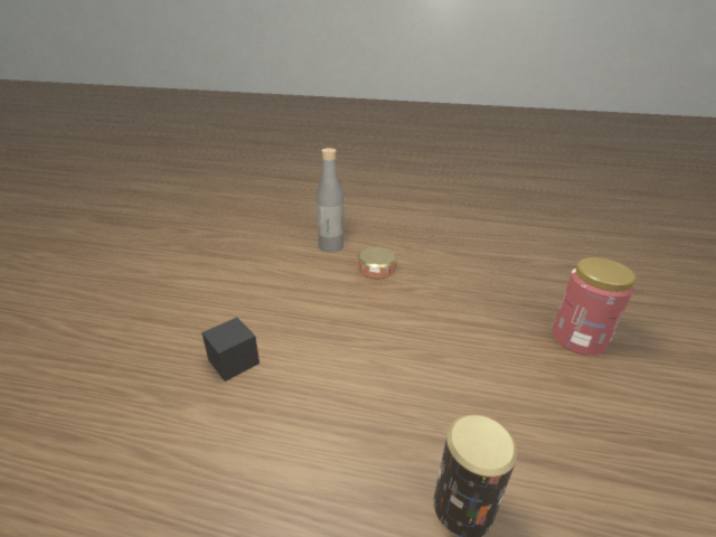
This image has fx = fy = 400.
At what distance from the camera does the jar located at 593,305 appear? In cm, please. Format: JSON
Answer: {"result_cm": 61.2}
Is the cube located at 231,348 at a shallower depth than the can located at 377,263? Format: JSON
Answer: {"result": true}
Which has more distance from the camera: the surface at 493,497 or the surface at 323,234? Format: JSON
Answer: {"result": "surface at 323,234"}
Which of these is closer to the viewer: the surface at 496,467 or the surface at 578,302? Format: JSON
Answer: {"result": "surface at 496,467"}
